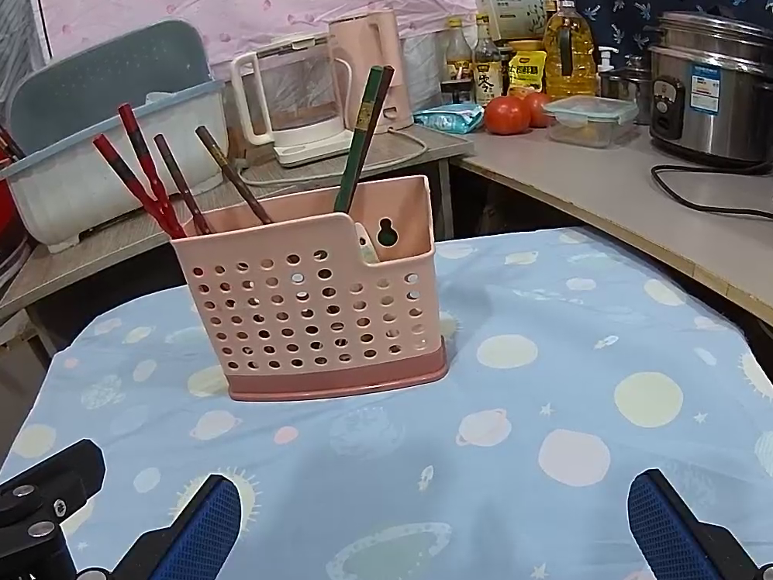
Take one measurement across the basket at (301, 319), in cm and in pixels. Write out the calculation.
Physical size: about 16.1 cm
Opposite edges: (297, 193), (328, 396)
Size in the image = sqrt((328 - 297)^2 + (396 - 193)^2) = 205 px
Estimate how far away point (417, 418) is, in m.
0.35
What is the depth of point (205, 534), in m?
0.09
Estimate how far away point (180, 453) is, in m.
0.33
